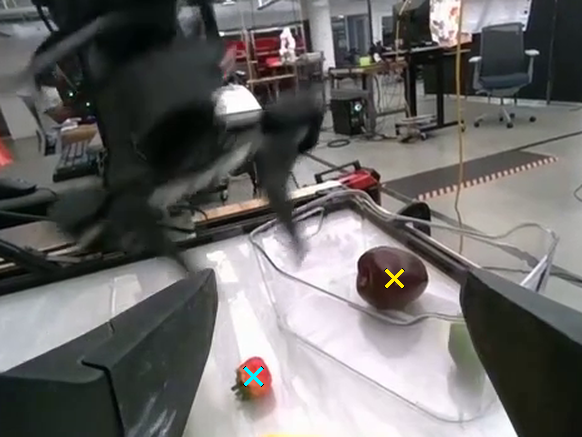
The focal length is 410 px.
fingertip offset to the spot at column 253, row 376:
0.052 m left / 0.193 m down / 0.183 m forward
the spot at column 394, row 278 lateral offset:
0.084 m right
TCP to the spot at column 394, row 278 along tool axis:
0.267 m
